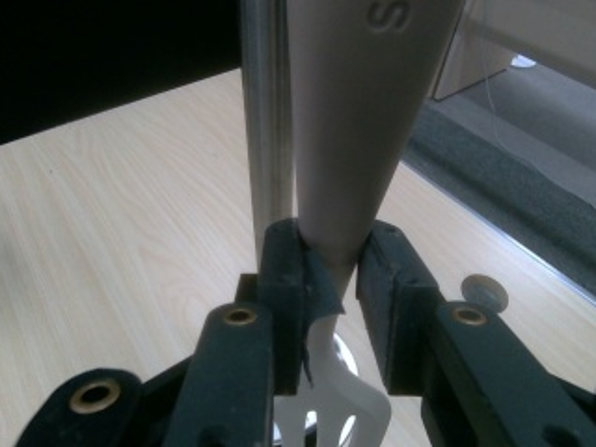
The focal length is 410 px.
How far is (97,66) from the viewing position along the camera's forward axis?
2.117 feet

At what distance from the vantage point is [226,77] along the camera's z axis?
68.6cm

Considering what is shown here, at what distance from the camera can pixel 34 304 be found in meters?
0.398

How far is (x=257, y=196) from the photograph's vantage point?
16.2cm

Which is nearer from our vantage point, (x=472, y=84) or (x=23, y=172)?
(x=23, y=172)

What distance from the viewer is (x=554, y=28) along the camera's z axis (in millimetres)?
1320

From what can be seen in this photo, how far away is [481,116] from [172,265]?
5.485 ft

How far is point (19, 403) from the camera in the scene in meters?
0.339

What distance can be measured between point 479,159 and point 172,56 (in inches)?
49.29

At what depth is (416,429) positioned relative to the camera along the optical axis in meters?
0.337

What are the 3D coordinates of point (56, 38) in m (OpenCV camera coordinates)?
(-0.359, -0.276, 0.592)

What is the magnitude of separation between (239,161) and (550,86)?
195.2cm

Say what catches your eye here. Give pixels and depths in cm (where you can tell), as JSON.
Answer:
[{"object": "small round disc", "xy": [485, 295]}, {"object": "pole", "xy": [267, 120], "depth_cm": 13.2}]

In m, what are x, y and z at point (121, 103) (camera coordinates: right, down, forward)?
(-0.309, -0.211, 0.702)

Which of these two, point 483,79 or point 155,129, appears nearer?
point 155,129

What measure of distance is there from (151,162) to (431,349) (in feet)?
1.709

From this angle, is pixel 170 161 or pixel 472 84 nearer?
pixel 170 161

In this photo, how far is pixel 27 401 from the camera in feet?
1.116
